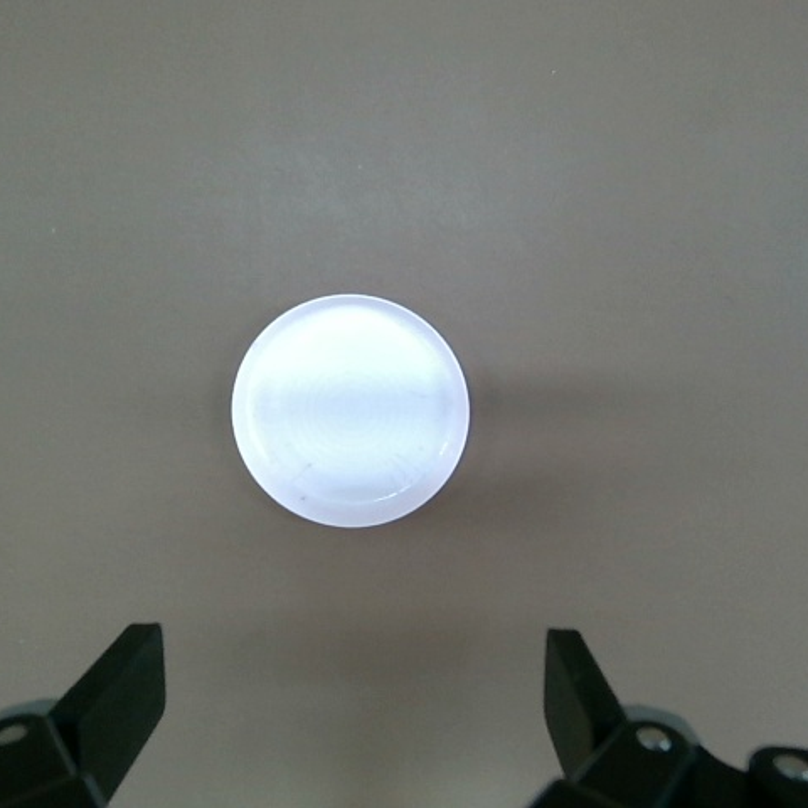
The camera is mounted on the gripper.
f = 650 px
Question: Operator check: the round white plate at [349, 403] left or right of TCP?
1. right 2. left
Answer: 2.

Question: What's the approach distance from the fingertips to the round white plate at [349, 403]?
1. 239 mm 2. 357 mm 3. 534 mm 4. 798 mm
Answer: 2.

